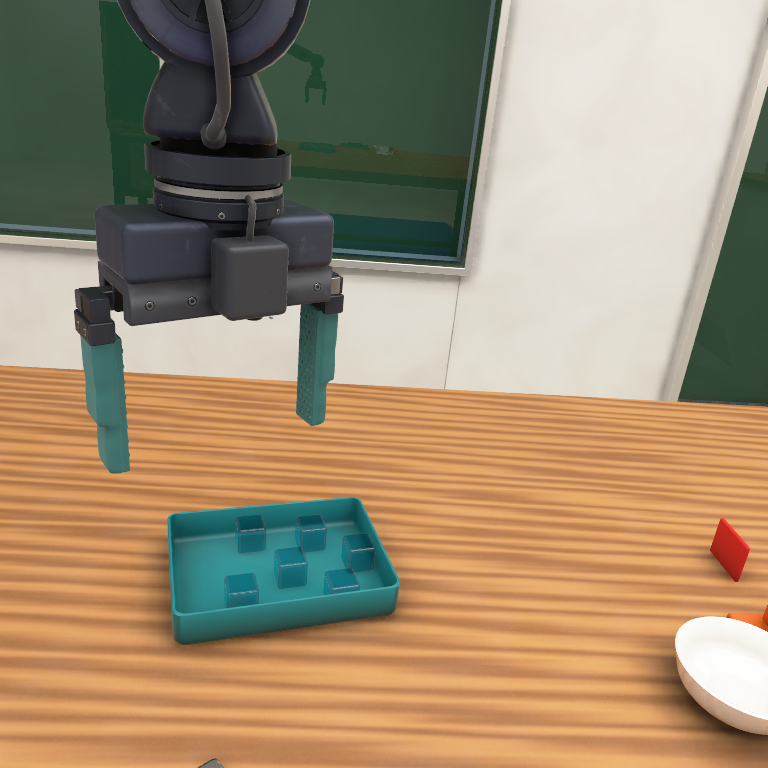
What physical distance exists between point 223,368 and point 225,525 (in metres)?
2.036

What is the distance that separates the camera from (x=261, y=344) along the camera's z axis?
2.676 meters

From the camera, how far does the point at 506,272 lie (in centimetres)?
263.4

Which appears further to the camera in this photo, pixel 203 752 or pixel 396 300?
pixel 396 300

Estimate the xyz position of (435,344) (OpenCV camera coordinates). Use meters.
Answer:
(0.199, -0.153, 2.730)

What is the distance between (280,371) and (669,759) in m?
2.300

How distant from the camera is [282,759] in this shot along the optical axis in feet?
1.663

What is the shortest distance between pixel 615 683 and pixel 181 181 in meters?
0.532

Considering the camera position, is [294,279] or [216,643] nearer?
[294,279]

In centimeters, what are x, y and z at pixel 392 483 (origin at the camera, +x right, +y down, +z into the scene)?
(1.0, 12.2, 86.3)

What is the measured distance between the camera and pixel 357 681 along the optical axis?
57.8 cm

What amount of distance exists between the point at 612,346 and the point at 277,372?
132.1 cm

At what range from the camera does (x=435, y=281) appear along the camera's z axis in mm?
2627

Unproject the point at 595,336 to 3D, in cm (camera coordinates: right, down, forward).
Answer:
(83.0, -18.6, 276.8)

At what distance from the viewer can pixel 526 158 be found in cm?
247.0

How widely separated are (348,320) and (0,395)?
175.0 cm

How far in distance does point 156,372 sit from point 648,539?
2230 mm

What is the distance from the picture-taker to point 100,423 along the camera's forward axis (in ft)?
1.153

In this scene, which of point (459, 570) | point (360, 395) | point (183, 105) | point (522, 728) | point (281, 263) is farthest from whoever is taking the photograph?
point (360, 395)

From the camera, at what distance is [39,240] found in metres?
2.409

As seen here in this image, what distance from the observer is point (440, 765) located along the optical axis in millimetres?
514

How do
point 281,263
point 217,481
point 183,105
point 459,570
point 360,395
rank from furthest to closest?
1. point 360,395
2. point 217,481
3. point 459,570
4. point 281,263
5. point 183,105

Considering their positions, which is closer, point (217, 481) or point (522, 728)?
point (522, 728)
